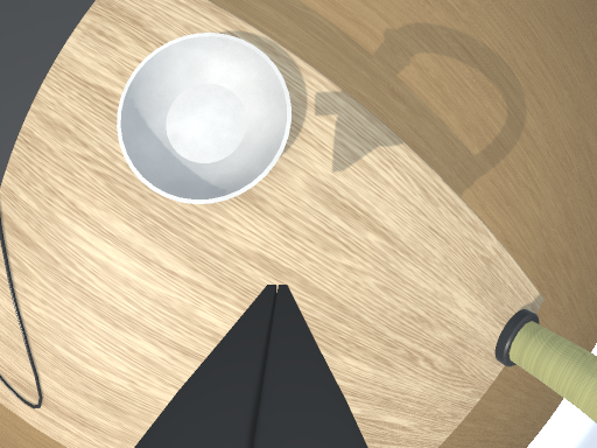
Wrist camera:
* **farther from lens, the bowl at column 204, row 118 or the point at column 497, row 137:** The point at column 497, row 137
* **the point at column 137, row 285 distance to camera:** 227 millimetres
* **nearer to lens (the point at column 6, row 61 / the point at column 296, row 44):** The point at column 6, row 61
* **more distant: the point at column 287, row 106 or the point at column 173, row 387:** The point at column 173, row 387
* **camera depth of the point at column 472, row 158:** 1153 millimetres
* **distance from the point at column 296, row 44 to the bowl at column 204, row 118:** 890 millimetres
